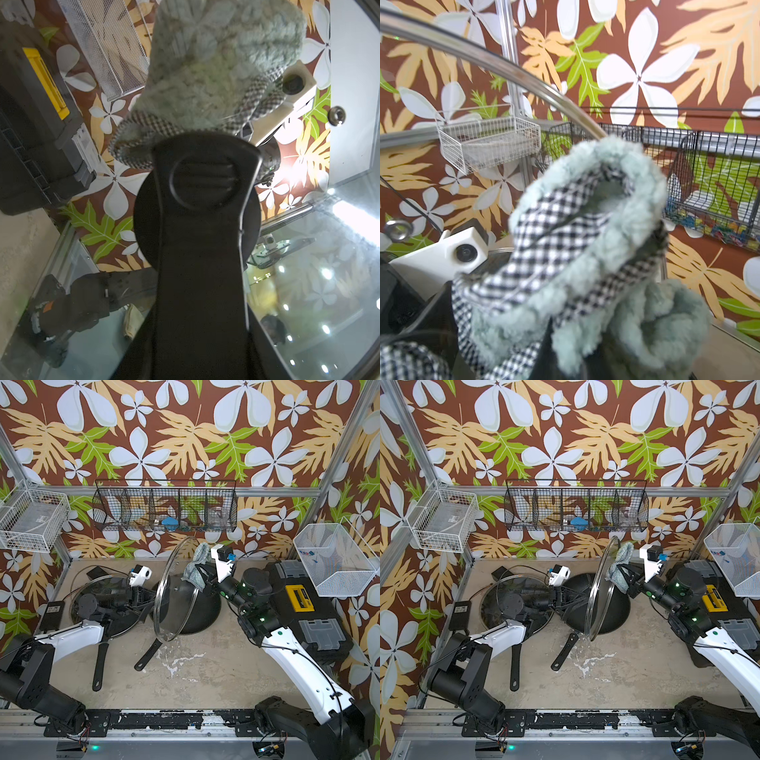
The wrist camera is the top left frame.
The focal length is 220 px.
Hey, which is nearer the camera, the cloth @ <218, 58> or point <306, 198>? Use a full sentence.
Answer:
Comparing how far the cloth @ <218, 58> and point <306, 198> are from the camera, the nearer is the cloth @ <218, 58>.
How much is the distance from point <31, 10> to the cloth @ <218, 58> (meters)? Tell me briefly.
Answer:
Point <31, 10> and the cloth @ <218, 58> are 0.623 meters apart.
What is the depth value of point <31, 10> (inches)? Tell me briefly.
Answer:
Point <31, 10> lies at roughly 20.6 inches from the camera.
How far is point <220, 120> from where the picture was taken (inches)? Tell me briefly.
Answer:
Measured from the camera, point <220, 120> is 4.8 inches away.
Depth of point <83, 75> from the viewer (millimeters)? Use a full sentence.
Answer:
Relative to the camera, point <83, 75> sits at a depth of 585 millimeters.
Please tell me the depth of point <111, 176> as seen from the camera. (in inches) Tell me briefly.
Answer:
The depth of point <111, 176> is 27.3 inches.
